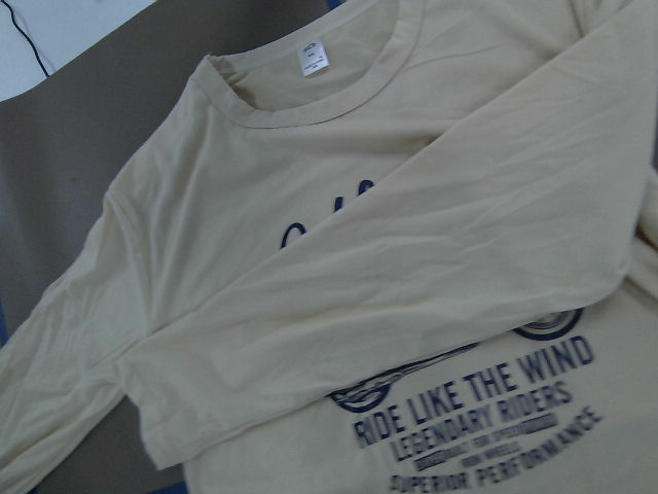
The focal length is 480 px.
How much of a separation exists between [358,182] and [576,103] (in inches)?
5.83

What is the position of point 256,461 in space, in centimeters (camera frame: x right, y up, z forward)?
(-5.3, -15.5, 34.2)

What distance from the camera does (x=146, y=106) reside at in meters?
0.419

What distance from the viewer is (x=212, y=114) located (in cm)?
39.2

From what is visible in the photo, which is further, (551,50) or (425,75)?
(425,75)

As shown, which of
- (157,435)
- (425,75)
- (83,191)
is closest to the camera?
(425,75)

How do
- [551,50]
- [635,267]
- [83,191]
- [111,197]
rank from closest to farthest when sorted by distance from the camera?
[635,267] < [551,50] < [111,197] < [83,191]

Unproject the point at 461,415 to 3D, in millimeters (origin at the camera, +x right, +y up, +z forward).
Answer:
(82, -106, 298)

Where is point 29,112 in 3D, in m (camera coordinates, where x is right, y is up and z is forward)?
(-0.298, 0.131, 0.469)

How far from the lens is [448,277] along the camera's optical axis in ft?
1.014

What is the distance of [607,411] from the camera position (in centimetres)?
27.1

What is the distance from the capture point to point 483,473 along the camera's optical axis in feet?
0.951

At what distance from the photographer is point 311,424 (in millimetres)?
332

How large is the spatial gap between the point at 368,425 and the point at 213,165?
23.2 centimetres

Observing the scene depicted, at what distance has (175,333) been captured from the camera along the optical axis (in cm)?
37.7

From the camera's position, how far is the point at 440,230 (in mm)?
317

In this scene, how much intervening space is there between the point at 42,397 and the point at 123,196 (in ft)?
0.628

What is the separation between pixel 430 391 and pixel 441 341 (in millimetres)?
34

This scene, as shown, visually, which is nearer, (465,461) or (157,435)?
(465,461)

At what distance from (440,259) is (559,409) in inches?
4.42

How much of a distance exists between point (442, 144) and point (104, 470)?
1.216ft

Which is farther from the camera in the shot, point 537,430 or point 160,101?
point 160,101

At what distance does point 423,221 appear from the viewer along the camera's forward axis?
1.055 ft
